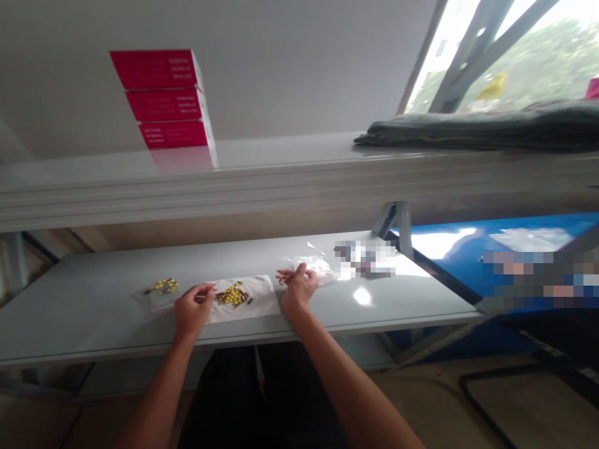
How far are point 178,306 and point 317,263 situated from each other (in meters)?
0.385

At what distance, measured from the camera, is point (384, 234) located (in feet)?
2.673

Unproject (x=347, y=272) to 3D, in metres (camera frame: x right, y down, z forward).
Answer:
(0.123, 0.177, 0.587)

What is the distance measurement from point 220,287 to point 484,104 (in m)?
0.697

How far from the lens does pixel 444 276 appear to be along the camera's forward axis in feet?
1.999

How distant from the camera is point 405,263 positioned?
0.649m

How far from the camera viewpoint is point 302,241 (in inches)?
26.71

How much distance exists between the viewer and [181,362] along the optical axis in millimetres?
301

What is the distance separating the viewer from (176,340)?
31.5cm

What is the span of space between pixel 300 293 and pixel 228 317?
175 millimetres

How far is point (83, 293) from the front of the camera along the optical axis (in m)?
0.412

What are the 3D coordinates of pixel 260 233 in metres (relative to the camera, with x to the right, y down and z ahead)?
(-0.195, 0.059, 0.951)

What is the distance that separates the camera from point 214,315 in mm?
408

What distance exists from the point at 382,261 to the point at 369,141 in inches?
19.88

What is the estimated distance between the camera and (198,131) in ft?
1.013

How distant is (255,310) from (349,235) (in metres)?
0.475

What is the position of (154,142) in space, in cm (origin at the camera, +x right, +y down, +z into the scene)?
(-24.6, -18.9, 29.6)
